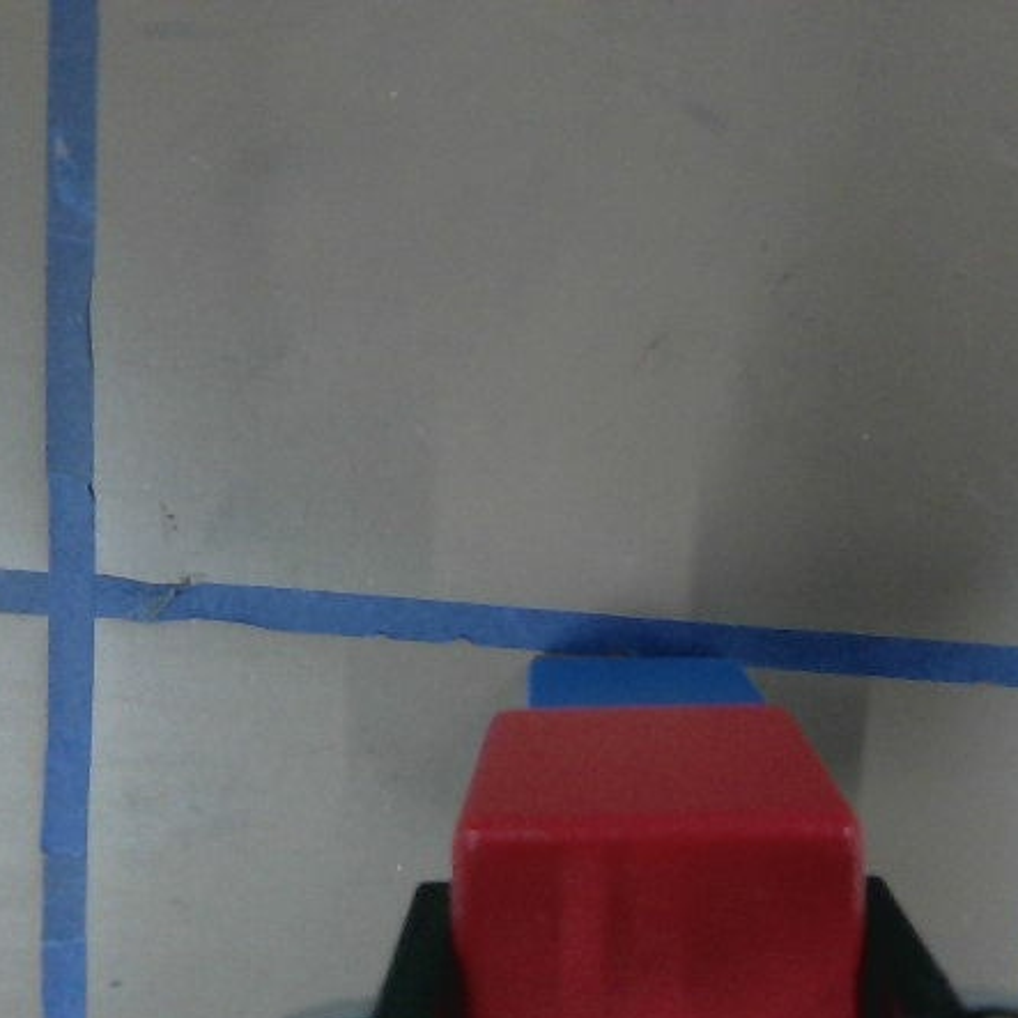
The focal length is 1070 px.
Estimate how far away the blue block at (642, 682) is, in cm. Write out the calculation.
Real span ≈ 4.7 cm
Edges: (529, 682), (752, 682)
Apparent span = 752 − 529 = 223 px
Depth = focal length × real span / apparent span = 1070 × 4.7 / 223 = 22.6 cm
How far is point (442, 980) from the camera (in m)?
0.129
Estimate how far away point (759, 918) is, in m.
0.131
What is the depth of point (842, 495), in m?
0.240
